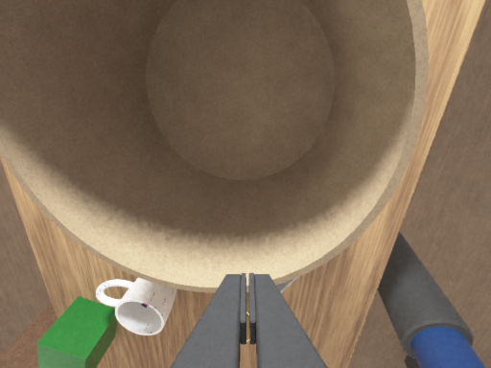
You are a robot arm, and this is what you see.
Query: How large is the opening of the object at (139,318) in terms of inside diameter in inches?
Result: 2.5
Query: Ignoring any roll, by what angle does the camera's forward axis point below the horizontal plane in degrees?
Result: 64
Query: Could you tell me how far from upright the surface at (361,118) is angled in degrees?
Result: 0
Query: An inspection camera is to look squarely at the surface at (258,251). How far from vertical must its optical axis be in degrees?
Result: 90
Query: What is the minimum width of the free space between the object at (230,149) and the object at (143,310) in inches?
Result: 7.0
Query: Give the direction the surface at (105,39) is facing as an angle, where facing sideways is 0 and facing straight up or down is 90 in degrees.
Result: 0
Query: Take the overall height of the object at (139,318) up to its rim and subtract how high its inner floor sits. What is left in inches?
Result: 2.1
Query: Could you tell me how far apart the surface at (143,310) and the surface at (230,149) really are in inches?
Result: 11.4
